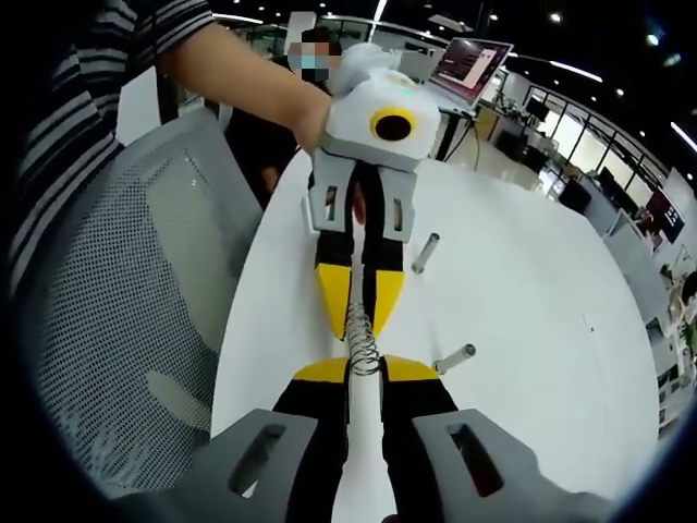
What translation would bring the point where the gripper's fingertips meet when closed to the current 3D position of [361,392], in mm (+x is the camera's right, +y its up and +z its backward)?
(-1, -56, -53)

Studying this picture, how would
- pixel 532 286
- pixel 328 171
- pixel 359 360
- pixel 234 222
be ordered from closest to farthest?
pixel 359 360
pixel 328 171
pixel 234 222
pixel 532 286

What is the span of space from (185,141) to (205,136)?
29 millimetres

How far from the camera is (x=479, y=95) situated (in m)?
0.41

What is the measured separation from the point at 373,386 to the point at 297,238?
0.647 ft

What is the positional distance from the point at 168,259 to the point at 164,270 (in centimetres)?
1.1

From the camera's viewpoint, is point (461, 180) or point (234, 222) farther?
point (461, 180)

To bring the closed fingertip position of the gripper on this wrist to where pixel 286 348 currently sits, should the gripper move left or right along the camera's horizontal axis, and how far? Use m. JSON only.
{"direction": "left", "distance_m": 0.069}

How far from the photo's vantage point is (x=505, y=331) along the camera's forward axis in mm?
239

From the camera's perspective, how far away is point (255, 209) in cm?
30.0

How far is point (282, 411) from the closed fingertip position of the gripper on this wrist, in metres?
0.07

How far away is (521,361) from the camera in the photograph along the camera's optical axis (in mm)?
212

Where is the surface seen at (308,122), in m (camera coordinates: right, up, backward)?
(-0.045, 0.125, -0.184)

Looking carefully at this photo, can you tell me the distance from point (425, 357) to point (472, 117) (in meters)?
0.56

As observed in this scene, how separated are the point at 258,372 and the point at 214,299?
0.318 ft

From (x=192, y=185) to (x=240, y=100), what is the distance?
0.345 feet

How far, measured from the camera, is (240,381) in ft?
0.54

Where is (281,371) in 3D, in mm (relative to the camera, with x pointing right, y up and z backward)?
(-68, -100, -180)

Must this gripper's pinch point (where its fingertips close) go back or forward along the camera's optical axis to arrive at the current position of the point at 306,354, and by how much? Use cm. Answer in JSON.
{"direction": "forward", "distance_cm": 6.9}

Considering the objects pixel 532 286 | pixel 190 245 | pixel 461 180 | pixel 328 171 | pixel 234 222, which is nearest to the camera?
pixel 328 171

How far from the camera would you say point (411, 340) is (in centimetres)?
21.9

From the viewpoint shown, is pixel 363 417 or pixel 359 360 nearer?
pixel 359 360

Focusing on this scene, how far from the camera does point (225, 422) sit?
13.5cm

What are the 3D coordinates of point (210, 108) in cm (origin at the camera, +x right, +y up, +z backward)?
(-17.1, 17.5, -18.5)

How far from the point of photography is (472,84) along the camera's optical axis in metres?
0.43

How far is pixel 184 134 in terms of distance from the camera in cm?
16.5

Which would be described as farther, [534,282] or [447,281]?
[534,282]
